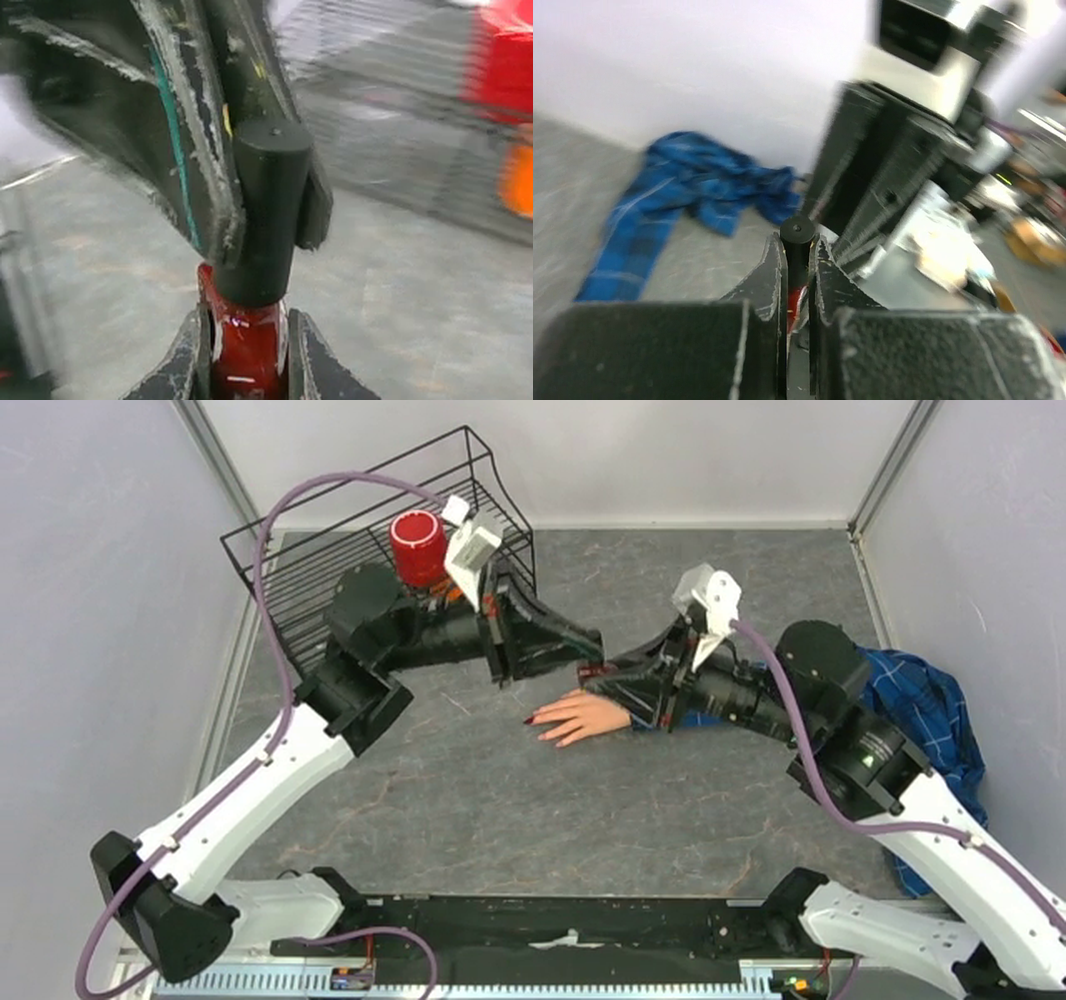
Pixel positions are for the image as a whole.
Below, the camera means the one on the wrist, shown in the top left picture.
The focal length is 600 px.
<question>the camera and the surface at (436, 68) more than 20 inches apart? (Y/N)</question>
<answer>Y.</answer>
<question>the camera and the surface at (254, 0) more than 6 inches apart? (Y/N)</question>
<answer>N.</answer>
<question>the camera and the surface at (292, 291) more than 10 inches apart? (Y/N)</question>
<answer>Y.</answer>
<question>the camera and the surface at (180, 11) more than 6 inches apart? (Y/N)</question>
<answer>N.</answer>
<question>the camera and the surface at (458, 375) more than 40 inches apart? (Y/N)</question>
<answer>N.</answer>
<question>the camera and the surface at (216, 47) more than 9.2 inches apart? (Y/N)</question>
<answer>N.</answer>
